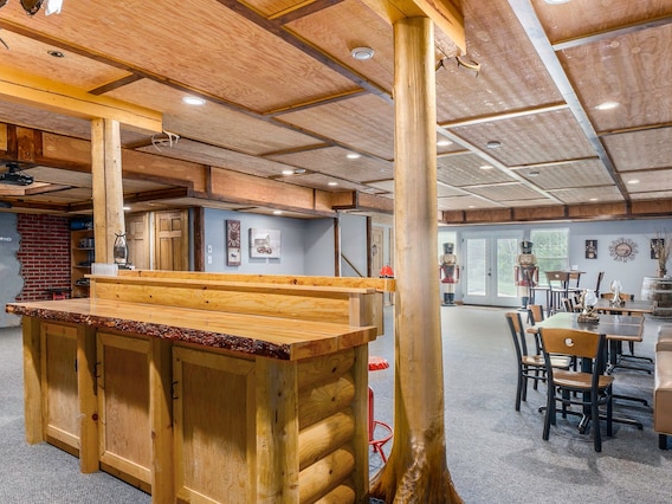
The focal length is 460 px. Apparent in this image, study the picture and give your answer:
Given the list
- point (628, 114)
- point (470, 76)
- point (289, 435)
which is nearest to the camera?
point (289, 435)

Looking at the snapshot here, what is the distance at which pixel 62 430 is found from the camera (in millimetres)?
3106

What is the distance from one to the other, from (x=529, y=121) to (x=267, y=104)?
224 centimetres

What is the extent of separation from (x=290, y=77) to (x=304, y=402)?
2.11m

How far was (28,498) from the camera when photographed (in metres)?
2.49

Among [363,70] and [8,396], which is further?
[8,396]

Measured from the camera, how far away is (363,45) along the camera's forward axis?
8.43ft

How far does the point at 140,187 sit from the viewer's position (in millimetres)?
6332

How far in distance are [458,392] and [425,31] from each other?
333cm

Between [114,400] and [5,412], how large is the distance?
186cm

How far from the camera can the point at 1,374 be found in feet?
16.8

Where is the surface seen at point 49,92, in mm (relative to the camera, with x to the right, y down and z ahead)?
(-1925, -1068, 3127)

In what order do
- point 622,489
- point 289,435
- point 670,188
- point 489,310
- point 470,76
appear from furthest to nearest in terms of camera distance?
point 489,310 > point 670,188 > point 470,76 > point 622,489 > point 289,435

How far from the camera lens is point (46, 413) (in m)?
3.24

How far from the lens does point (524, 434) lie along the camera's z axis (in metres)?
3.32

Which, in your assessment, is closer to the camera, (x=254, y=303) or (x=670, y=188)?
(x=254, y=303)

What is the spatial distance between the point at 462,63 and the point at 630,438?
2.85 m

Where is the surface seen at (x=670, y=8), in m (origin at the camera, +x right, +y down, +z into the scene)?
(1.59, -1.15, 2.17)

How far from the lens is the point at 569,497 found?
8.06ft

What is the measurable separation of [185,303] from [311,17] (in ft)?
5.64

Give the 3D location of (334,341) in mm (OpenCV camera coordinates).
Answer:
(-7, 351, 1814)

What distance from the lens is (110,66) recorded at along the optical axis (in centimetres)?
288

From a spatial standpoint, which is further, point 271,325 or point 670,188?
point 670,188
